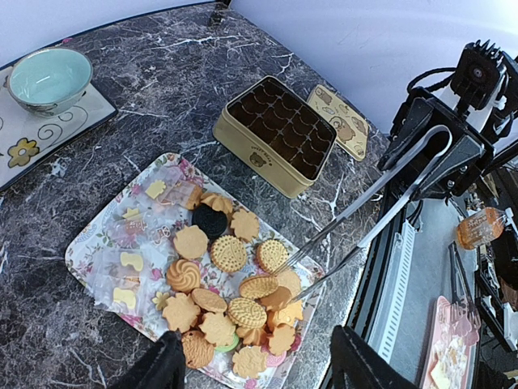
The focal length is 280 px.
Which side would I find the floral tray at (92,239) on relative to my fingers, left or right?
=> left
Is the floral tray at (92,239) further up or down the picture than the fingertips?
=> up
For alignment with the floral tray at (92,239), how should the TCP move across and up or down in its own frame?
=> left: 0.185 meters; down: 0.072 meters
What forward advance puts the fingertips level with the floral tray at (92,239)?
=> 0.171 meters
